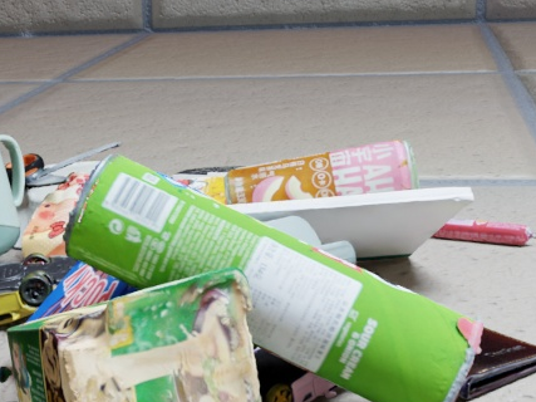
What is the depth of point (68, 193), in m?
0.966
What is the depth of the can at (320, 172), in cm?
90.5
